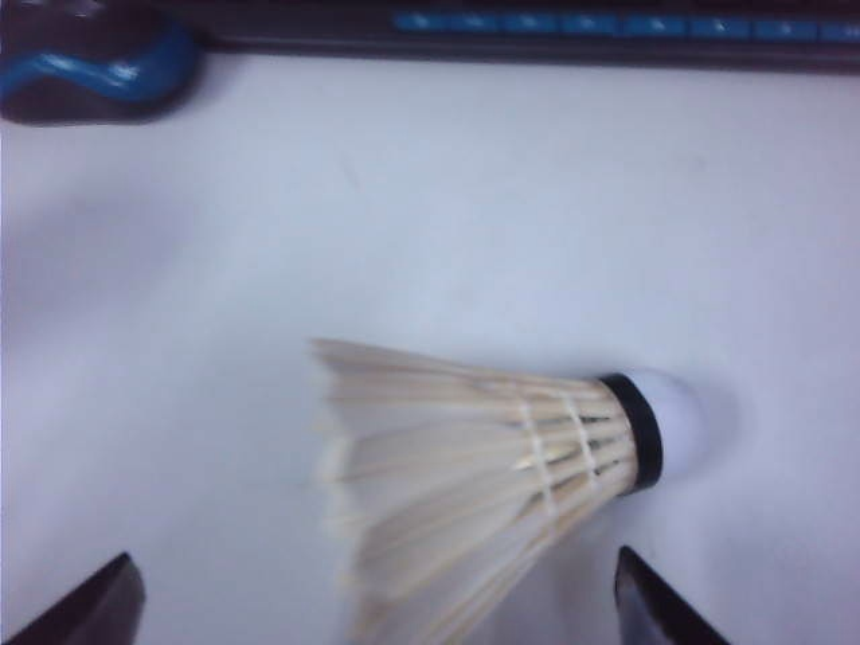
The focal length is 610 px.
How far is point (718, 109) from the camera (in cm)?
21.7
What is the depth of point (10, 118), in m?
0.257
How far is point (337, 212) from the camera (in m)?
0.214
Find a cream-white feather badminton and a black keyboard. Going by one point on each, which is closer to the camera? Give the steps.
Cream-white feather badminton: at (461, 466), depth ≈ 14.9 cm
Black keyboard: at (777, 34), depth ≈ 21.3 cm
Comparison: 14.9 < 21.3
Closer: cream-white feather badminton
